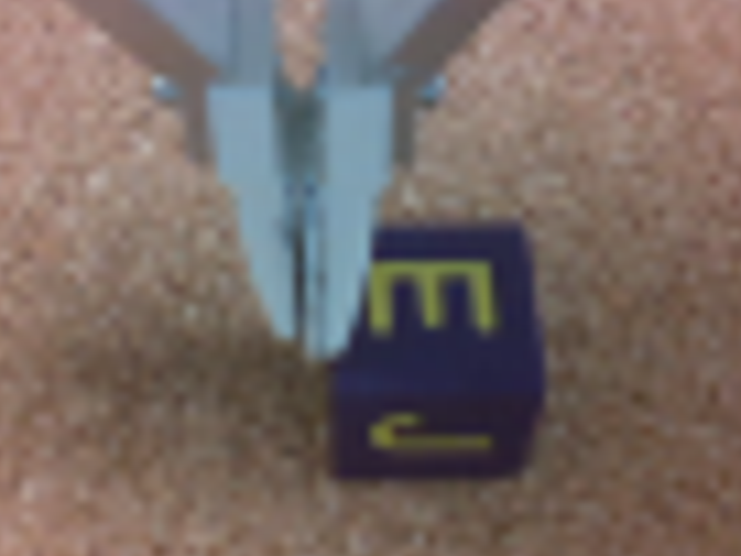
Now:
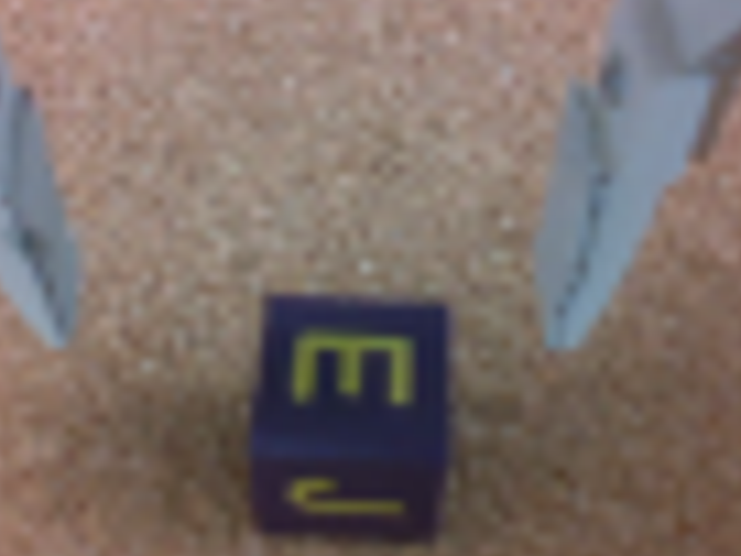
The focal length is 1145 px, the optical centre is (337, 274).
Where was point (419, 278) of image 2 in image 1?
[471, 202]
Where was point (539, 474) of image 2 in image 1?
[618, 399]
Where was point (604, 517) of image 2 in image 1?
[691, 439]
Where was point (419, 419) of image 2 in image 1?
[511, 347]
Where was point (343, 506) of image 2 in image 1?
[429, 444]
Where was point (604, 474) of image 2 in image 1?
[685, 395]
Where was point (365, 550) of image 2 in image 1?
[447, 489]
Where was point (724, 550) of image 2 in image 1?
out of view
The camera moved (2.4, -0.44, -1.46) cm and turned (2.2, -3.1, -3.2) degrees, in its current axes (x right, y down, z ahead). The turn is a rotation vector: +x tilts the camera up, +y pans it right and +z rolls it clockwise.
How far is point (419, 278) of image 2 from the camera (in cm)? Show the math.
In image 1: (471, 202)
Lens distortion: small
Without the rotation = (471, 202) rotated by (-2.2, 3.1, 3.2) degrees = (537, 255)
Parallax in x = 537 - 419 = 118 px
Pixels from centre = 537 - 337 = 200 px
Depth = (focal length * move right - pixels from centre * move ahead) / parallax = (1145 * 2.4 - 200 * (-1.46)) / 118 = (2748 - (-292)) / 118 = 3040 / 118 = 25.8 cm
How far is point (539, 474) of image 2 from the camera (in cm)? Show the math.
In image 1: (618, 399)
Lens distortion: small
Without the rotation = (618, 399) rotated by (-2.2, 3.1, 3.2) degrees = (677, 463)
Parallax in x = 677 - 539 = 138 px
Pixels from centre = 677 - 337 = 340 px
Depth = (focal length * move right - pixels from centre * move ahead) / parallax = (1145 * 2.4 - 340 * (-1.46)) / 138 = (2748 - (-496.4)) / 138 = 3244.4 / 138 = 23.5 cm
